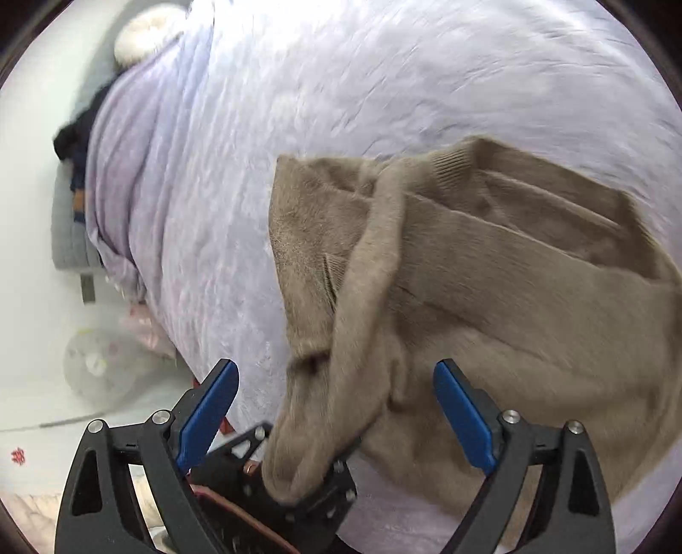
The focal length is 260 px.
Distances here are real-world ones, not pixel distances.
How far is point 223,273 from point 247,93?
1.022ft

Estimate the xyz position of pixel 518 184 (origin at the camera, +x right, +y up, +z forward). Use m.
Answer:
(0.117, 0.067, 0.129)

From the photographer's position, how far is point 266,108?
30.5 cm

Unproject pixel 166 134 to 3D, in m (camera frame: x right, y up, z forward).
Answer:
(-0.472, 0.434, 0.528)

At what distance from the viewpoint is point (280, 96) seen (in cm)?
28.5

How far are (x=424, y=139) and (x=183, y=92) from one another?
0.716 m

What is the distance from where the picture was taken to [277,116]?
29.2 centimetres

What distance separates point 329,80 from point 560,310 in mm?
312

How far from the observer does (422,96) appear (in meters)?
0.174

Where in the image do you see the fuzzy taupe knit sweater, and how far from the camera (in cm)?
(490, 273), 14.4 cm

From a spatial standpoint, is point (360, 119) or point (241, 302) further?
point (241, 302)

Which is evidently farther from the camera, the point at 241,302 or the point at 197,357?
the point at 197,357

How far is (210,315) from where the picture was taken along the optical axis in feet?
1.464

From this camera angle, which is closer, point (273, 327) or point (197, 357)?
point (273, 327)

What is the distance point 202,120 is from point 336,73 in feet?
1.287

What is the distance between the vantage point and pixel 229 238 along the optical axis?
386 millimetres

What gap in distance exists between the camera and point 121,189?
0.585 meters

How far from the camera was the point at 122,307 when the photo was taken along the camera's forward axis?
2.663ft

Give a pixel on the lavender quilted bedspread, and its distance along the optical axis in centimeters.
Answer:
(299,85), 26.1 centimeters
